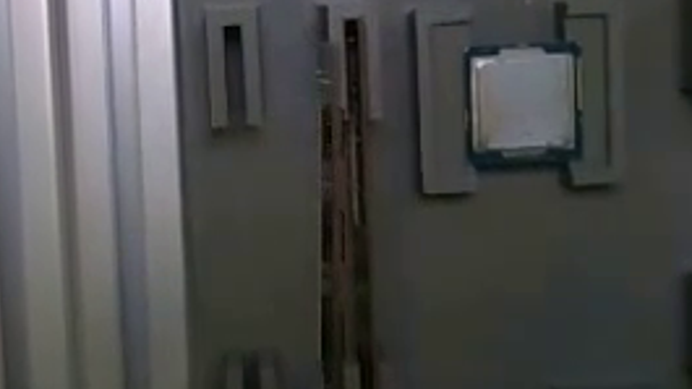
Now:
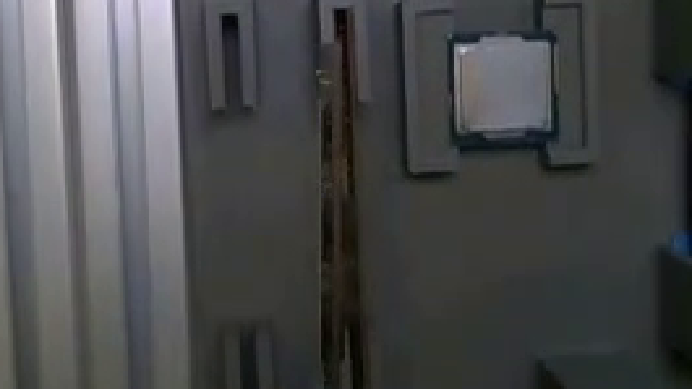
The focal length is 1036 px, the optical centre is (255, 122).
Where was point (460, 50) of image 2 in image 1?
[478, 64]
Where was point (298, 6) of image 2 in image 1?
[306, 17]
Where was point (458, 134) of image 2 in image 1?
[475, 152]
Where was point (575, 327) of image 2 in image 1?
[598, 356]
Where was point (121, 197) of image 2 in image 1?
[117, 218]
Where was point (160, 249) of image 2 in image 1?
[158, 273]
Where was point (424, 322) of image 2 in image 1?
[438, 351]
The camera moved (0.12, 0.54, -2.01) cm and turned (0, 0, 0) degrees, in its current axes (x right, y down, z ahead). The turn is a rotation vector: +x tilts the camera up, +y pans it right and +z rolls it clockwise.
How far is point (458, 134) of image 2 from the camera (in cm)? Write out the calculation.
In image 1: (475, 152)
Lens distortion: small
Without the rotation = (475, 152) rotated by (0, 0, 0) degrees = (475, 152)
Shift in y = 152 - 134 = 18 px
Pixels from centre = 152 - 122 = 30 px
Depth = (focal length * move down - pixels from centre * move ahead) / shift = (1036 * 0.54 - 30 * (-2.01)) / 18 = (559.44 - (-60.3)) / 18 = 619.74 / 18 = 34.4 cm
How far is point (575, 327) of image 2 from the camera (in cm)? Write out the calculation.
In image 1: (598, 356)
Lens distortion: small
Without the rotation = (598, 356) rotated by (0, 0, 0) degrees = (598, 356)
Shift in y = 356 - 327 = 29 px
Pixels from centre = 356 - 122 = 234 px
Depth = (focal length * move down - pixels from centre * move ahead) / shift = (1036 * 0.54 - 234 * (-2.01)) / 29 = (559.44 - (-470.34)) / 29 = 1029.78 / 29 = 35.5 cm
